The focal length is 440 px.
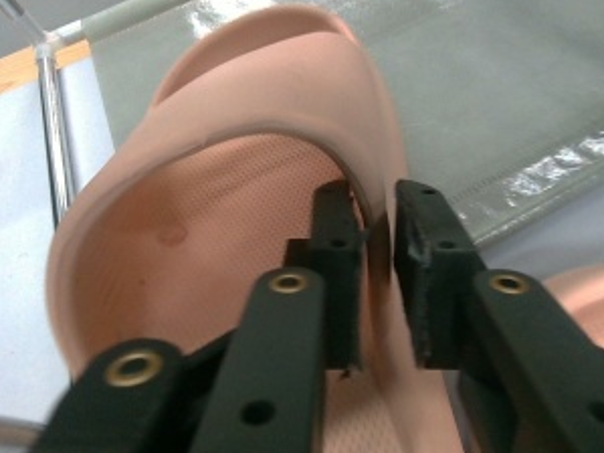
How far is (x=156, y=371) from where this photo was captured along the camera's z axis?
0.200 feet

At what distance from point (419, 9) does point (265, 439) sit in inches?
9.63

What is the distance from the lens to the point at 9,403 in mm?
176

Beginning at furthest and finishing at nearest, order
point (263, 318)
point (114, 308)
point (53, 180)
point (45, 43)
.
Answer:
point (45, 43), point (53, 180), point (114, 308), point (263, 318)

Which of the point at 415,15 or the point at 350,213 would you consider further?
the point at 415,15

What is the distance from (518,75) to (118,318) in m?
0.192

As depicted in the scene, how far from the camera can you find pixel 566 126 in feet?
0.570

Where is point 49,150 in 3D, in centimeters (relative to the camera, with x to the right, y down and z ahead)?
(-13.3, -4.0, 24.5)

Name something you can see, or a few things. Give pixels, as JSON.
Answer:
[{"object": "pink slipper", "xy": [221, 233]}]

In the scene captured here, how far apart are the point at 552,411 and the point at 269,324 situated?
0.127 feet

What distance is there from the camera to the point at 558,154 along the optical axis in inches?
6.58

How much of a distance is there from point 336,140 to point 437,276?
0.041 m

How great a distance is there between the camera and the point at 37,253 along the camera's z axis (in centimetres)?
21.1

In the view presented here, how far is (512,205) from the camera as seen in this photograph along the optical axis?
0.524ft

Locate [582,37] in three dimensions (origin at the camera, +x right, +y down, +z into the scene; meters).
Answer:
(0.134, -0.091, 0.196)

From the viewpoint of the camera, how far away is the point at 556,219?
0.157 metres

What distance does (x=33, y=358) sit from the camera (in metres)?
0.184

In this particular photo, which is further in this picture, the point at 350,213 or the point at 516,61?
the point at 516,61
